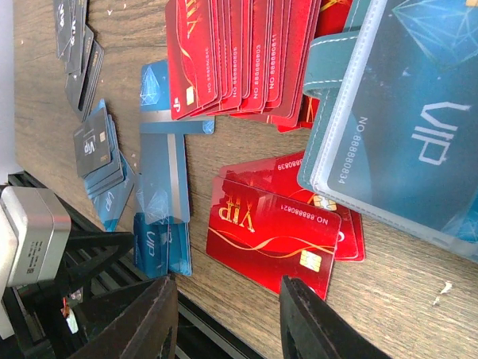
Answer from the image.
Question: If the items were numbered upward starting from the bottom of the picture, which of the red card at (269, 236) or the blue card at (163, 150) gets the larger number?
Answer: The blue card.

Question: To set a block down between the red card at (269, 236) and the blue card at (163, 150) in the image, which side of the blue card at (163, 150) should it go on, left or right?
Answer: Right.

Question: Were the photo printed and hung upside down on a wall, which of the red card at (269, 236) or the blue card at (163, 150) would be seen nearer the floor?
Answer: The blue card.

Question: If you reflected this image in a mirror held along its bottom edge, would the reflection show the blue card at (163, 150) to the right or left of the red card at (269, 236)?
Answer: Left.

